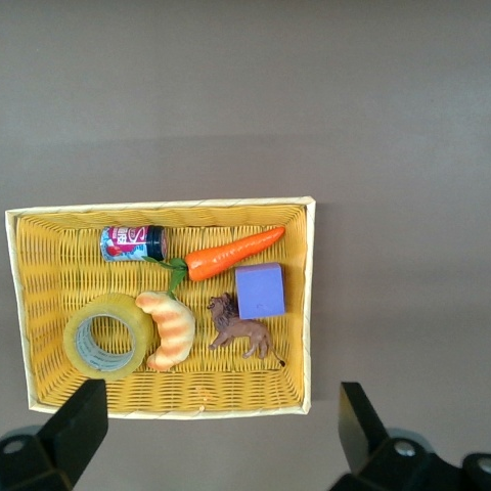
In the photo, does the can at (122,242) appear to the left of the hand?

Yes

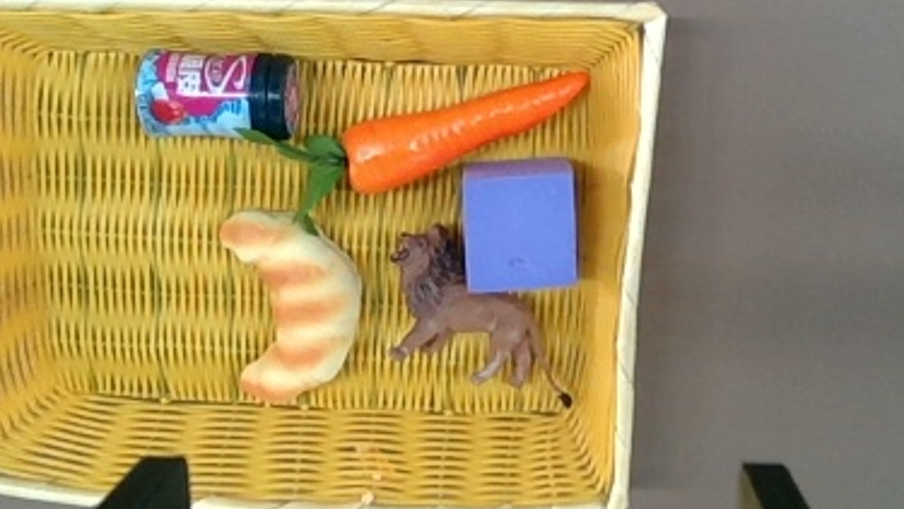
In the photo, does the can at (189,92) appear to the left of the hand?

Yes

